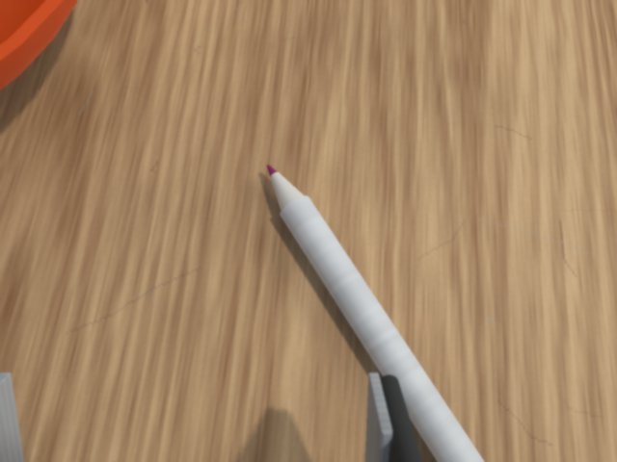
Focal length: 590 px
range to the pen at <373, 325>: 132 millimetres.
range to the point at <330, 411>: 133 millimetres.
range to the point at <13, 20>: 161 millimetres.
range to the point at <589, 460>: 132 millimetres.
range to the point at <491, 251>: 151 millimetres.
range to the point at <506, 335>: 142 millimetres.
